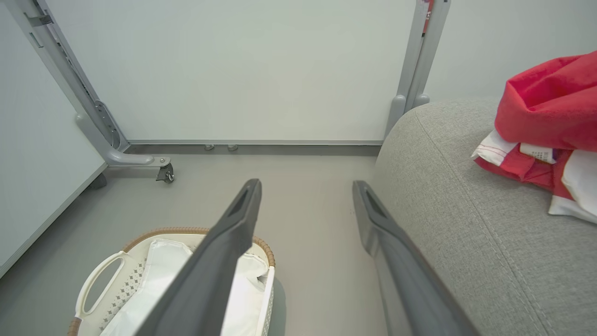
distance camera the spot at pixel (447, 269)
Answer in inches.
That's 9.3 inches.
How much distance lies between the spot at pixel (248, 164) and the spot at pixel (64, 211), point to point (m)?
0.596 metres or so.
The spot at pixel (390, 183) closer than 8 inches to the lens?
No.
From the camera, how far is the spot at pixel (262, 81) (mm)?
Roughly 665 millimetres from the viewpoint.
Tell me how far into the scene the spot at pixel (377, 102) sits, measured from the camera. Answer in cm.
Around 68.1 centimetres.
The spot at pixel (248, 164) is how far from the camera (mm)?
It's 818 millimetres away.
